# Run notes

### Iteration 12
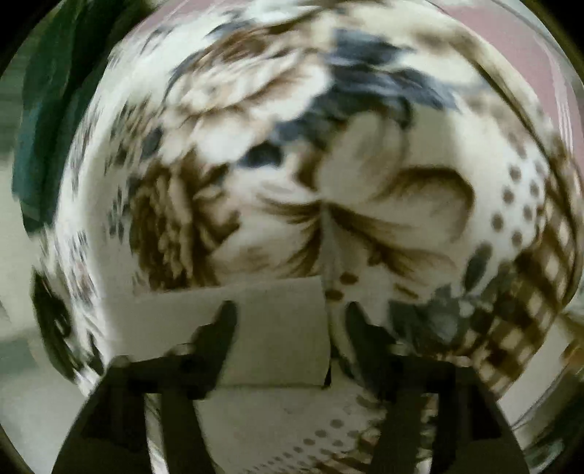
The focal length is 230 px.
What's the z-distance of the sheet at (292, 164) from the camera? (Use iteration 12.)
~11.2 cm
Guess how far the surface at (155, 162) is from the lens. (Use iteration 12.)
~14.8 cm

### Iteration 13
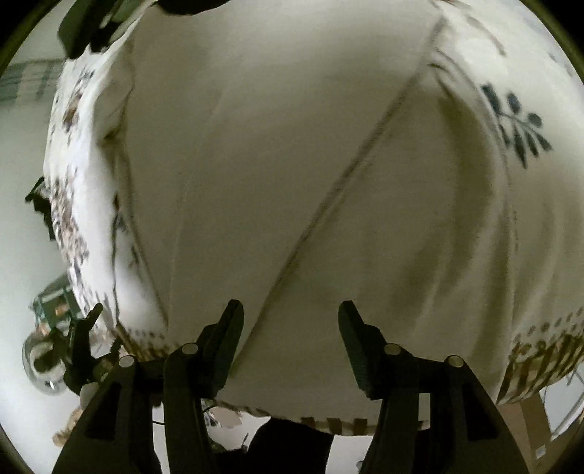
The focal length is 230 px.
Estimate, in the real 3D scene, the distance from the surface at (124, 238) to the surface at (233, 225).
~16.7 cm
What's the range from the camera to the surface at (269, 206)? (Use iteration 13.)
~14.1 cm
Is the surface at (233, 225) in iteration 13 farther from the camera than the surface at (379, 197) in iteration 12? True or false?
True
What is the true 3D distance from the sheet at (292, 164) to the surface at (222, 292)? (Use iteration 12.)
~8.8 cm
